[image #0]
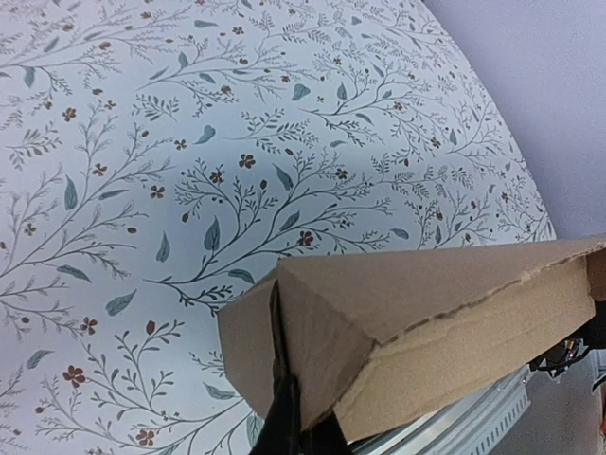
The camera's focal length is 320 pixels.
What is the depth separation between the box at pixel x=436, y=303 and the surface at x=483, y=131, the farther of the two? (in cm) 43.3
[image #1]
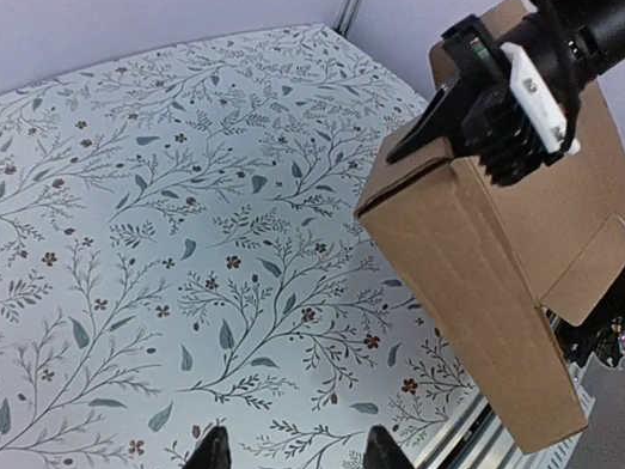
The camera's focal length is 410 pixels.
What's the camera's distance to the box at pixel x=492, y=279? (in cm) 21.9
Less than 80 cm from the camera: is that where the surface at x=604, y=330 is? yes
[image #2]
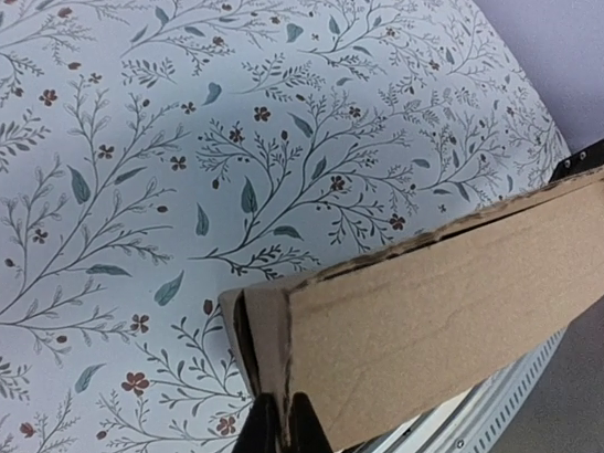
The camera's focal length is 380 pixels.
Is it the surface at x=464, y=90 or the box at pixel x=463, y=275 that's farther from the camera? surface at x=464, y=90
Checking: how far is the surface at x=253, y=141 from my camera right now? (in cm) 32.9
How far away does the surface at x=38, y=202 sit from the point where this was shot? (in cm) 24.4
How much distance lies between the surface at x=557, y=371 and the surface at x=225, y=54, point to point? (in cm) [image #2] 58.6
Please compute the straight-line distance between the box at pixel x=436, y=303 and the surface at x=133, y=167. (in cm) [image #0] 28.9
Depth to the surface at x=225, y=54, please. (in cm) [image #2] 34.0
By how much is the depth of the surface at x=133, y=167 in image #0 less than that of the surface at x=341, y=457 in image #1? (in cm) 6.4
